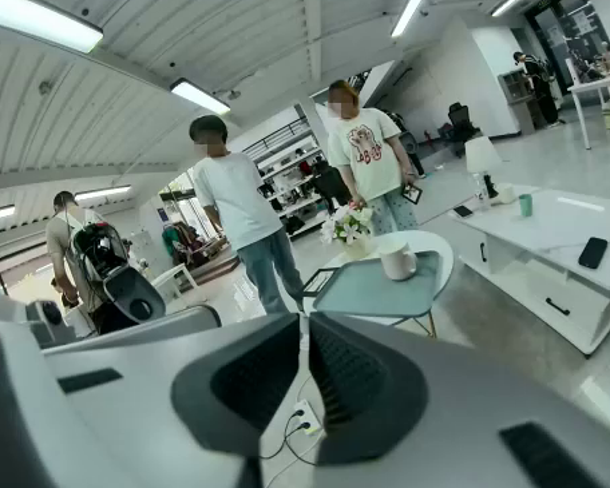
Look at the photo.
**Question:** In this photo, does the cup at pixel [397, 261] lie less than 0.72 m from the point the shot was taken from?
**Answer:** Yes

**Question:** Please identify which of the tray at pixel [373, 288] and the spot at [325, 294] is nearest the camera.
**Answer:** tray at pixel [373, 288]

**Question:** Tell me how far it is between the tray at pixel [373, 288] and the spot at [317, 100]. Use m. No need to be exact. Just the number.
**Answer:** 5.3

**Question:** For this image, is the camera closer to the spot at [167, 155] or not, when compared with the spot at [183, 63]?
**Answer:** No

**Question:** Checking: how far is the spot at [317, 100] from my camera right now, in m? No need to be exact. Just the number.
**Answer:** 4.4

